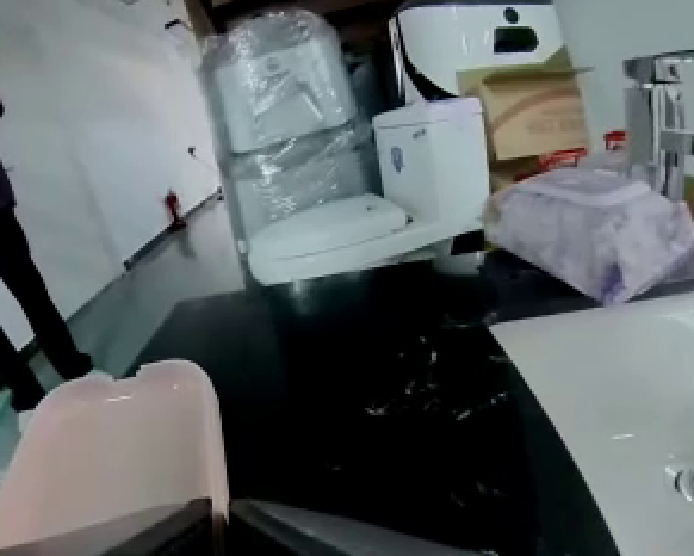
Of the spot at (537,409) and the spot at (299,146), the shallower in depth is the spot at (537,409).
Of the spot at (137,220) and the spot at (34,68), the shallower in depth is the spot at (34,68).
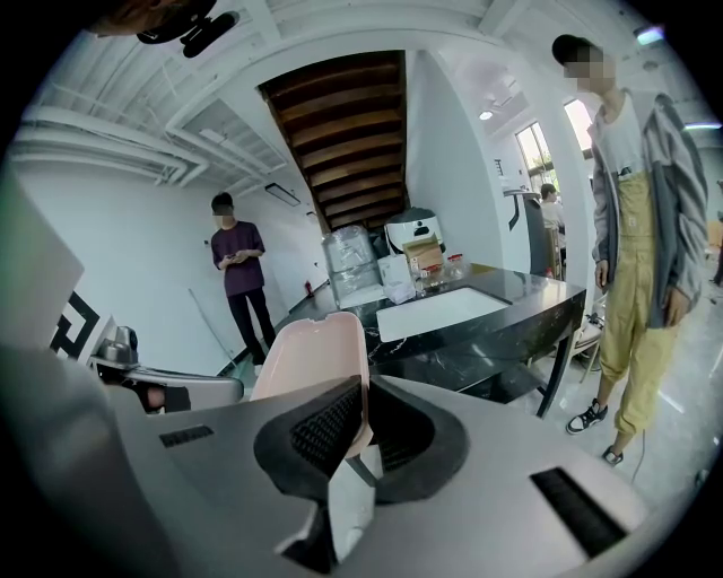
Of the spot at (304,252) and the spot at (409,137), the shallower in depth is the spot at (409,137).
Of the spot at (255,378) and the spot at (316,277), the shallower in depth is the spot at (255,378).
